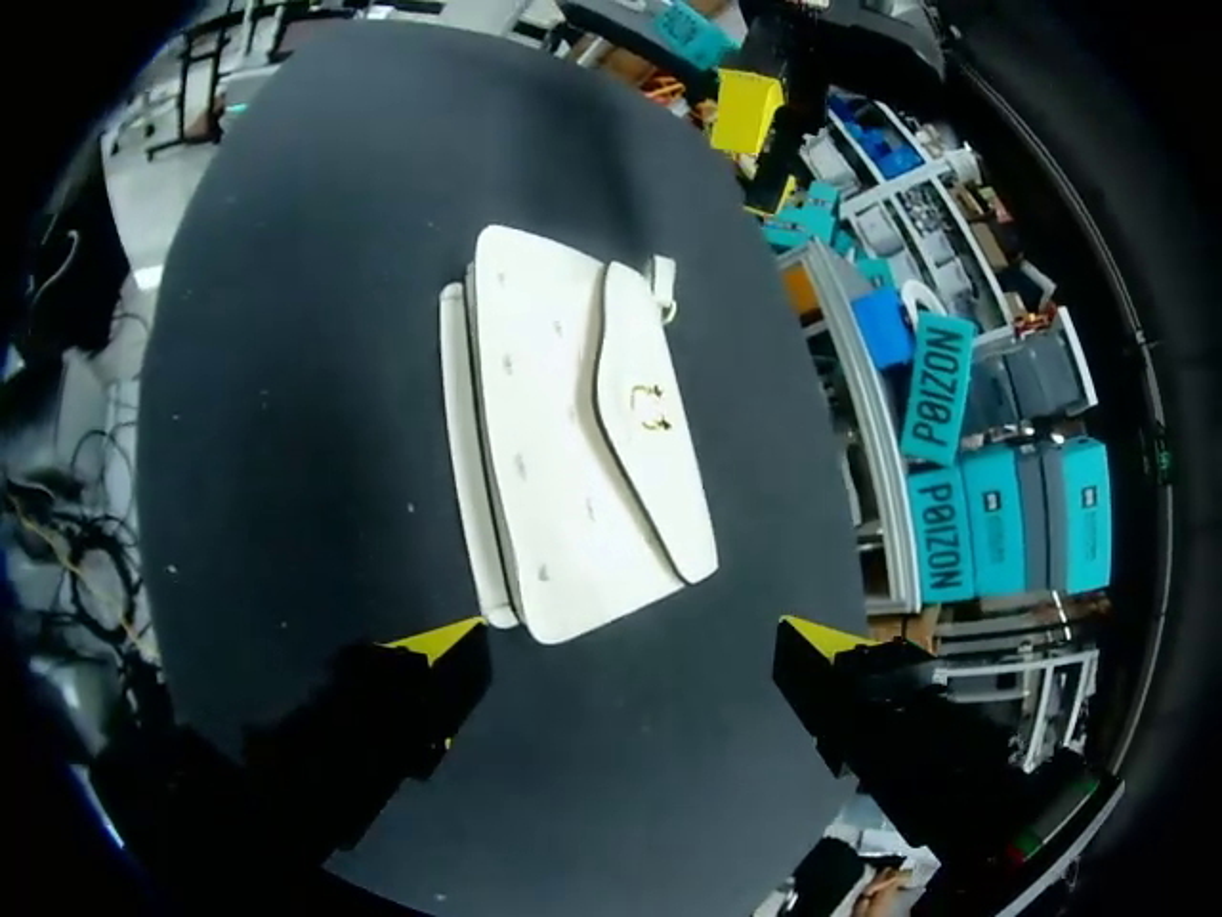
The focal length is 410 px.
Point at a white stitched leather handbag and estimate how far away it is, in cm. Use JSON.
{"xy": [583, 511], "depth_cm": 17.8}
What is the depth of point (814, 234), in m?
1.735
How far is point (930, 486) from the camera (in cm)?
79.1
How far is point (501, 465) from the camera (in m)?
0.157
